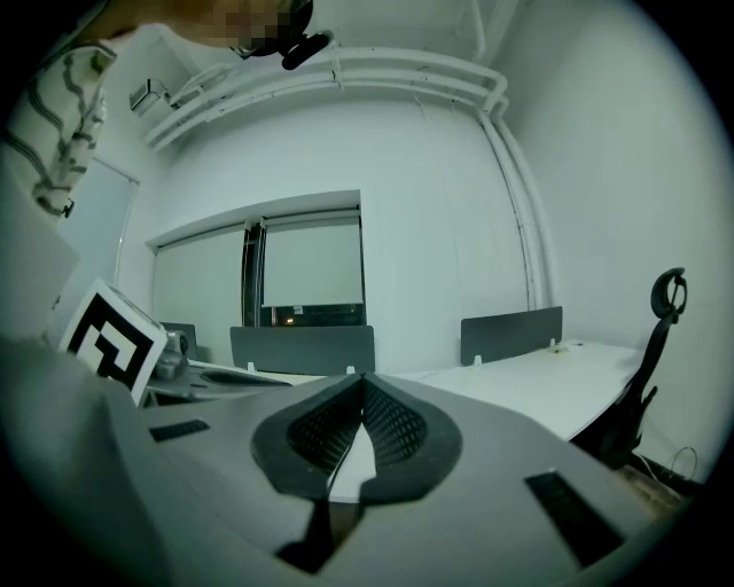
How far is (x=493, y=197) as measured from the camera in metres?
0.95

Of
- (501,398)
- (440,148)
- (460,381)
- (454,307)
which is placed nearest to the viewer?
(501,398)

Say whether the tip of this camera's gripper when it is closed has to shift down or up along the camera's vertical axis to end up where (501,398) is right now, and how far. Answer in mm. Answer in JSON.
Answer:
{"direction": "down", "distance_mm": 325}

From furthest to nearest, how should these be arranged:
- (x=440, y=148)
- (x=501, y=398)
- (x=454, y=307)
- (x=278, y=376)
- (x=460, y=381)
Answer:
(x=440, y=148)
(x=454, y=307)
(x=278, y=376)
(x=460, y=381)
(x=501, y=398)

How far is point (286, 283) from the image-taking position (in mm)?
1096

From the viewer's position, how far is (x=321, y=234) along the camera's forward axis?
3.677 feet

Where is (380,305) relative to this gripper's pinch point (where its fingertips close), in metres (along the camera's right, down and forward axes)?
(0.089, 0.029, 0.789)

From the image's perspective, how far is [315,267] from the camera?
110.4cm

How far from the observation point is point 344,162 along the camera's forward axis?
0.97 meters

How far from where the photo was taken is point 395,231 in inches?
36.66

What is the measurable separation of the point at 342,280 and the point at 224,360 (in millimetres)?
1051

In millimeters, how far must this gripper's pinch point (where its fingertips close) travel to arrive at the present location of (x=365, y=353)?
725

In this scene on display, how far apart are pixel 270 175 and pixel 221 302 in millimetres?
947

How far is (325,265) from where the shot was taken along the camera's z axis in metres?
1.10

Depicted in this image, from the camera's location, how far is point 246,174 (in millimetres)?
973

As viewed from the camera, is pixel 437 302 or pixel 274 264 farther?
pixel 274 264

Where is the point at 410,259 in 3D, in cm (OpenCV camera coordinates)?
(24.8, -16.4, 91.9)

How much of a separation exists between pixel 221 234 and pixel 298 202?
2.296 feet

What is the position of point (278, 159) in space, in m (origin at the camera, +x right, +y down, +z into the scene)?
(-0.605, -0.914, 0.979)

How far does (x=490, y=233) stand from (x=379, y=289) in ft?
2.65

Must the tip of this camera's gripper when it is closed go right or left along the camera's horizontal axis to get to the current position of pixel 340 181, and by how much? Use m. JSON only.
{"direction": "left", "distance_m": 0.141}

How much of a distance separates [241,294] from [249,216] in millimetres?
553

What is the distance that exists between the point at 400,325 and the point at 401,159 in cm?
104.4

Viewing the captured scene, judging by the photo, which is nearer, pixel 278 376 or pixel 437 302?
pixel 278 376

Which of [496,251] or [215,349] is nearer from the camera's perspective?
[496,251]

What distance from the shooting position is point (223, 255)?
1.07 m

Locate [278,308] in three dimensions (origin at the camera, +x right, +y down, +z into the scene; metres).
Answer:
(-0.575, 0.128, 1.086)
